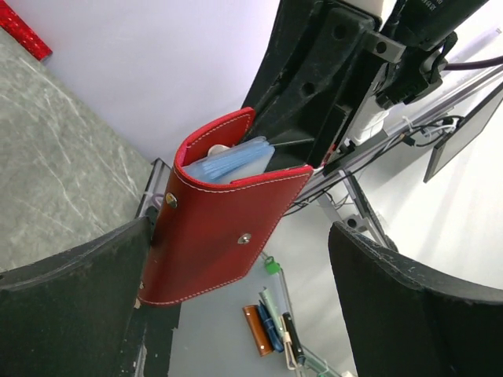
Operator: What distance is the red cover at (x=196, y=257) from the robot's fingertips? Answer in a sentence.
Robot: It's 25 millimetres.
